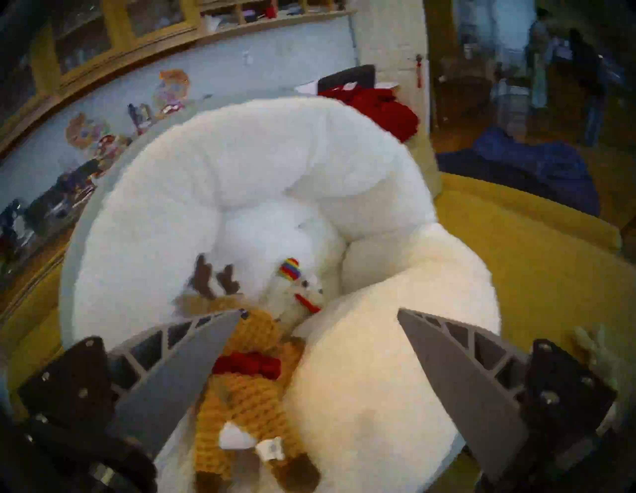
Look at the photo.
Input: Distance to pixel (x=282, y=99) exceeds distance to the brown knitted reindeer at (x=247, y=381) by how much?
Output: 48mm
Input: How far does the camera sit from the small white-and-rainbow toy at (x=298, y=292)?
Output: 336mm
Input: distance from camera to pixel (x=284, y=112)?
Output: 218mm
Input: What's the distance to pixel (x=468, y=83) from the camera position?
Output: 2451mm
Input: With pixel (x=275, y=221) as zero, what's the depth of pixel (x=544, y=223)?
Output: 191mm
